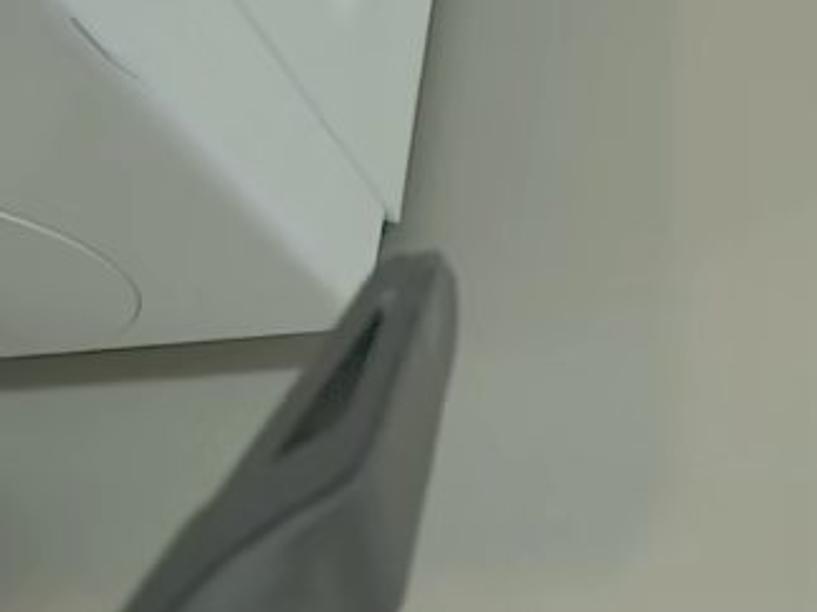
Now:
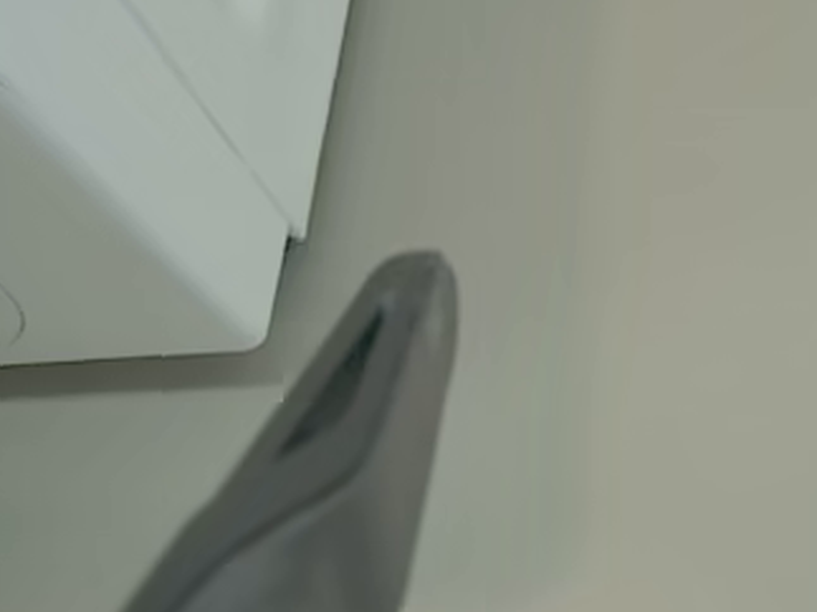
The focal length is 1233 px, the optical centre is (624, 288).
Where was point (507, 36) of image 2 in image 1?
[585, 24]
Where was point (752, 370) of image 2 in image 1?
out of view
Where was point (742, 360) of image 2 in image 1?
out of view
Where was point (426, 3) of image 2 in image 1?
out of view
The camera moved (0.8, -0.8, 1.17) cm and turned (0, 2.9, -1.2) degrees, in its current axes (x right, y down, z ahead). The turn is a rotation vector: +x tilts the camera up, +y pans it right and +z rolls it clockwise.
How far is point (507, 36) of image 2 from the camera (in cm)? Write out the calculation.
Match in image 1: (585, 24)
Lens distortion: small
With the camera's turn undone = (585, 24) rotated by (0, -2.9, 1.2) degrees = (528, 22)
Parallax in x = 528 − 507 = 21 px
Pixels from centre = 528 − 624 = -96 px
Depth = (focal length × move right − pixels from centre × move ahead) / parallax = (1233 × 0.8 − (-96) × 1.17) / 21 = (986.4 − (-112.32)) / 21 = 1098.72 / 21 = 52.3 cm
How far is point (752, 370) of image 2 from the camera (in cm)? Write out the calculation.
Match in image 1: out of view, so can't triangulate
Depth ≈ 40.7 cm
